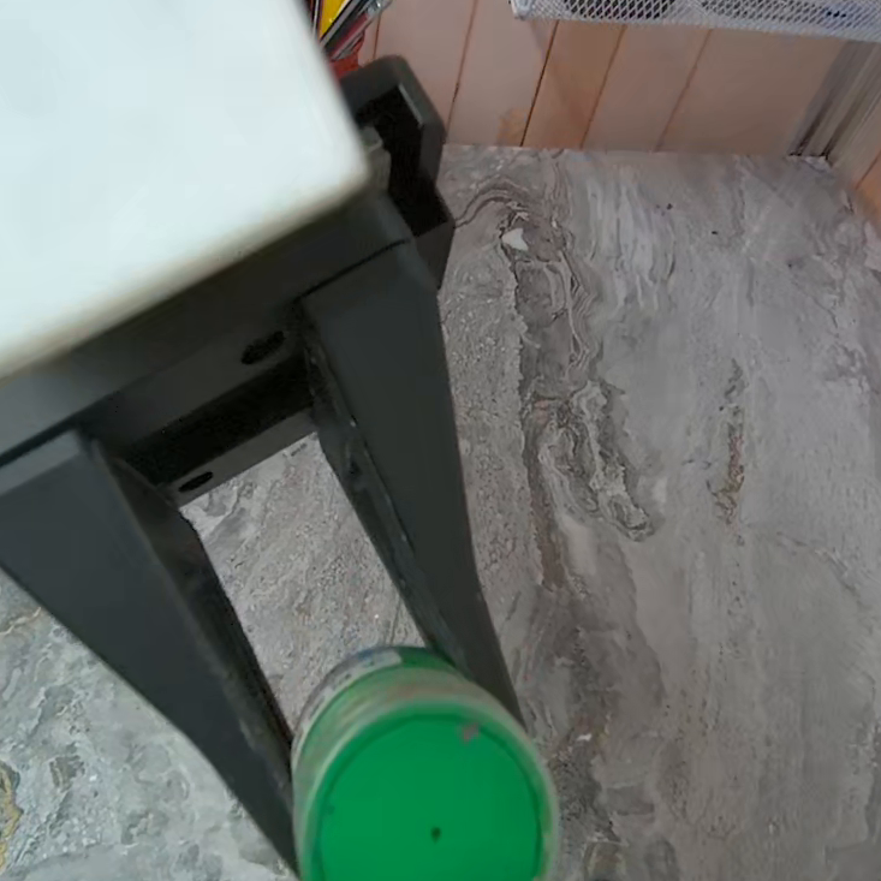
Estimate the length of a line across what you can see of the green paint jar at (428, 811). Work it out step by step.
True size ~ 3.2 cm
Edges: (295, 811), (555, 811)
Size in pixels = 555 - 295 = 260 px
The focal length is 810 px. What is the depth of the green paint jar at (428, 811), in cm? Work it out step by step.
Depth = focal length * true size / size in pixels = 810 * 3.2 / 260 = 10.0 cm
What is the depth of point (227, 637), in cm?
12.6
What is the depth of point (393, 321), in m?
0.119
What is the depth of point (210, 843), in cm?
32.6
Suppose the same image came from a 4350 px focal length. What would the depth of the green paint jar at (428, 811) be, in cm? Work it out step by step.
Depth = focal length * true size / size in pixels = 4350 * 3.2 / 260 = 53.5 cm
